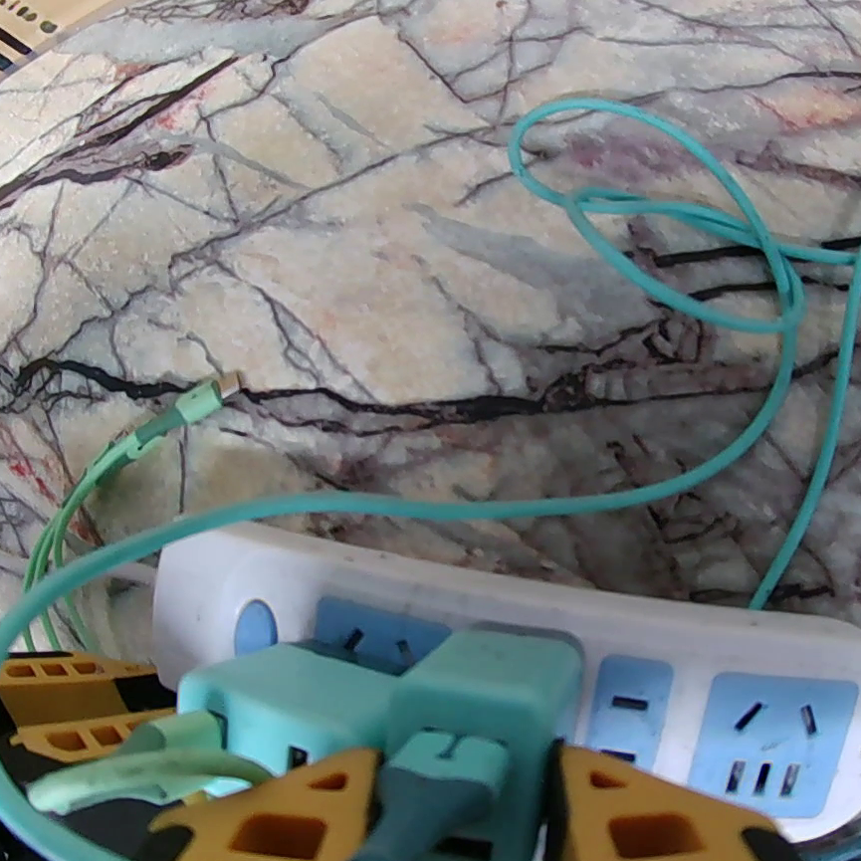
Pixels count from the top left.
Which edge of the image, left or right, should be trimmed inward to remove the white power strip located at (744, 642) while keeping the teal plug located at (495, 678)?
Right
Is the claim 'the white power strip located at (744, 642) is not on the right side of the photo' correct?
No
